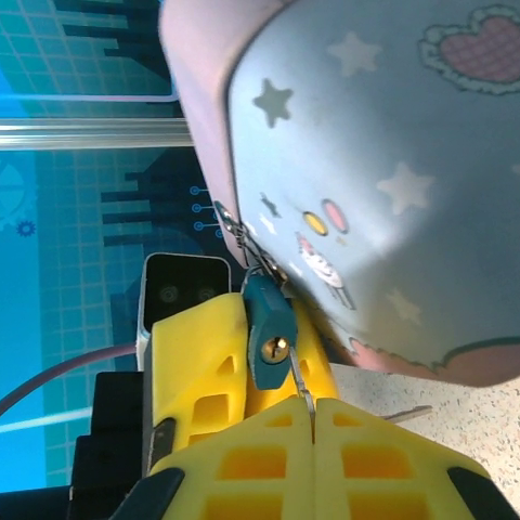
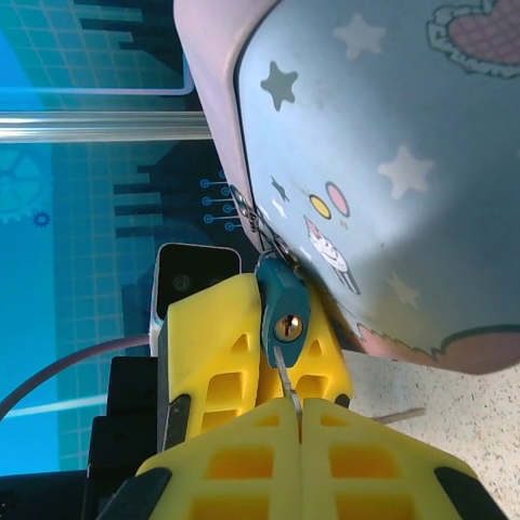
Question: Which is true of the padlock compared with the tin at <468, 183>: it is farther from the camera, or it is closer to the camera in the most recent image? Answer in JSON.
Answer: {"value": "farther"}

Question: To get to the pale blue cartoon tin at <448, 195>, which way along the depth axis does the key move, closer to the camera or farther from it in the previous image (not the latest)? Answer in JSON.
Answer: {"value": "closer"}

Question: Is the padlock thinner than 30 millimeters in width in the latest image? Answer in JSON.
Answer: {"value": true}

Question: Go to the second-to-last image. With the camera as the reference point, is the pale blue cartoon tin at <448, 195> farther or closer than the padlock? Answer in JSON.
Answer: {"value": "closer"}

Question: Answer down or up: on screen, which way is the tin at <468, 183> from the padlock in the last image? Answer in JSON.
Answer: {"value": "up"}

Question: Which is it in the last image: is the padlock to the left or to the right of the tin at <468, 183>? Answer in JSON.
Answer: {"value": "left"}

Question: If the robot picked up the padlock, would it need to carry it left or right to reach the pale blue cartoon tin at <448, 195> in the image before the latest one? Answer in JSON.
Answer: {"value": "right"}

